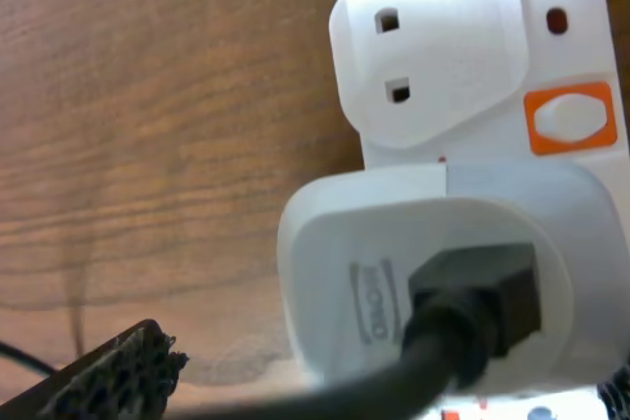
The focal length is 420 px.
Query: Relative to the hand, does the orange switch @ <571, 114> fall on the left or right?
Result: Right.
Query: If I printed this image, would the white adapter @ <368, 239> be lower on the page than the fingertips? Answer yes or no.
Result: No.
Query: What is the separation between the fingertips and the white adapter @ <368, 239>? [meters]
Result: About 0.03m.
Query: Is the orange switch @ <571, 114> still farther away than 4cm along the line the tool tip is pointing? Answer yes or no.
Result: No.
